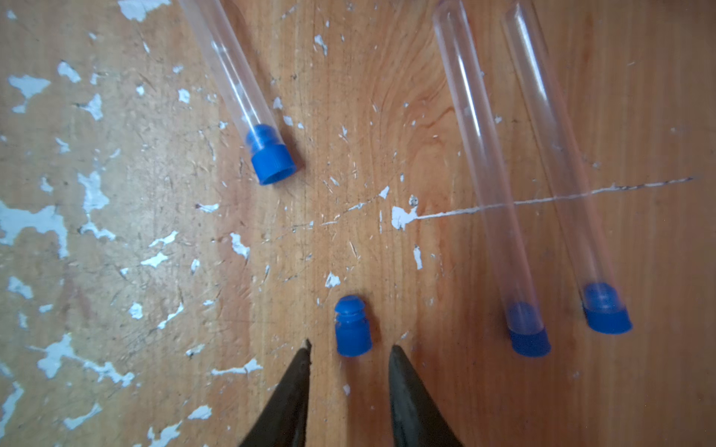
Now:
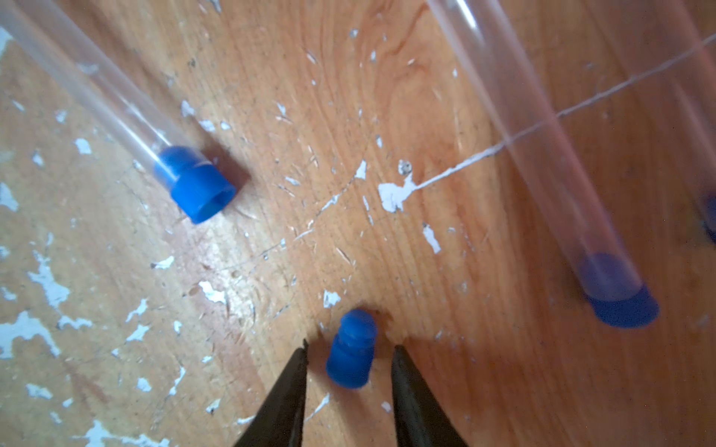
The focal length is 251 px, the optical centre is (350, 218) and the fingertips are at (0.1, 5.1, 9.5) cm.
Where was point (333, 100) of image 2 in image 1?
[380, 139]
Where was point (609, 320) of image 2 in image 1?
[519, 350]
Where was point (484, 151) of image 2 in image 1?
[465, 209]
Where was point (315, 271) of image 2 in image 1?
[328, 254]
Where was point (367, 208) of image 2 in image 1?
[380, 220]
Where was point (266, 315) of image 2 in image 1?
[276, 278]
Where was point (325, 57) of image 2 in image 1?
[383, 111]
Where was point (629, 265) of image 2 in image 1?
[538, 314]
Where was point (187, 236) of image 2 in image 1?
[237, 193]
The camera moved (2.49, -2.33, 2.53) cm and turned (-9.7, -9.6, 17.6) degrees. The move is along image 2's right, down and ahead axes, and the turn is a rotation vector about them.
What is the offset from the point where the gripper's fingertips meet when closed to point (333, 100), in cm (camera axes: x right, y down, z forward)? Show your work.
In image 1: (380, 139)
Lens distortion: small
Corrected for the turn = (380, 139) rotated by (9.7, 9.6, -17.6) degrees = (392, 74)
Parallax in x = 392 - 333 = 59 px
Pixels from centre = 392 - 350 = 42 px
Depth = (focal length * move right - pixels from centre * move ahead) / parallax = (251 * 2.49 - 42 * 2.53) / 59 = (624.99 - 106.26) / 59 = 518.73 / 59 = 8.8 cm
Right of the camera ≈ -0.6 cm
Down from the camera ≈ -3.8 cm
From the fingertips = (right, down, depth) - fingertips = (-0.6, -3.8, 8.8) - (0.1, 5.1, 9.5) = (-0.7, -8.9, -0.7) cm
Between the fingers? no
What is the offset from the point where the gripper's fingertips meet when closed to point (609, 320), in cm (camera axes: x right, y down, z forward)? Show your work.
In image 1: (519, 350)
Lens distortion: small
Corrected for the turn = (519, 350) rotated by (9.7, 9.6, -17.6) degrees = (606, 248)
Parallax in y = 248 - 320 = -72 px
Pixels from centre = 248 - 218 = 30 px
Depth = (focal length * move down - pixels from centre * move ahead) / parallax = (251 * (-2.33) - 30 * 2.53) / (-72) = (-584.83 - 75.9) / (-72) = -660.73 / (-72) = 9.2 cm
Right of the camera ≈ 9.5 cm
Down from the camera ≈ 3.5 cm
From the fingertips = (right, down, depth) - fingertips = (9.5, 3.5, 9.2) - (0.1, 5.1, 9.5) = (9.4, -1.6, -0.3) cm
Between the fingers? no
